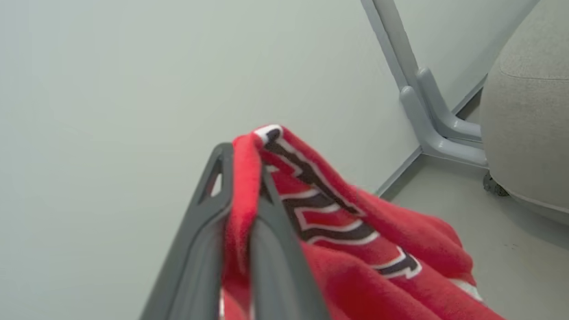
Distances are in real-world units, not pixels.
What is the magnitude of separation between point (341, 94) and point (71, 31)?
1.726 feet

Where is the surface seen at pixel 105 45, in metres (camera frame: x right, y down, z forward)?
(-0.273, -0.178, 0.473)

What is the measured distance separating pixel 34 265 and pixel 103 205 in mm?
152

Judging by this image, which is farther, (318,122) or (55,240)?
(318,122)

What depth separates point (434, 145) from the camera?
87.5cm

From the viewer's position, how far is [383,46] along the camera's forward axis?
77.5cm

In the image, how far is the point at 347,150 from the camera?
0.782 metres

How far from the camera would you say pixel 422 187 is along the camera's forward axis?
2.950 ft

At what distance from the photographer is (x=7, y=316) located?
0.483 metres

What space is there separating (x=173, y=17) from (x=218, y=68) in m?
0.114

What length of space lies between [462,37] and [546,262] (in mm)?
548

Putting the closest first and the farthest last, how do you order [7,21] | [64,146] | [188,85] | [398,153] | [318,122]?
1. [7,21]
2. [64,146]
3. [188,85]
4. [318,122]
5. [398,153]

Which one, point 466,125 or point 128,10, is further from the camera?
point 466,125

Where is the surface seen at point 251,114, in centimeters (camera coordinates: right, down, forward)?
(-6.2, -8.9, 64.2)

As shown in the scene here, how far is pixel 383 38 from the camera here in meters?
0.771

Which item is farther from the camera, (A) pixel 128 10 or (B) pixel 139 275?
(B) pixel 139 275

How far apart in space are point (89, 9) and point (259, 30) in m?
0.292

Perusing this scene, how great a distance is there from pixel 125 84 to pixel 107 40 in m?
0.072

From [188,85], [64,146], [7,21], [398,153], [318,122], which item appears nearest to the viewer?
[7,21]

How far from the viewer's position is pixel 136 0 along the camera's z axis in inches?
18.94

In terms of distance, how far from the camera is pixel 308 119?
2.334 ft

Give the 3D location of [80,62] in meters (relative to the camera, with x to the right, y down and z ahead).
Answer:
(-0.305, -0.150, 0.458)

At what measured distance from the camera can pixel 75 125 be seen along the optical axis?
0.478 meters
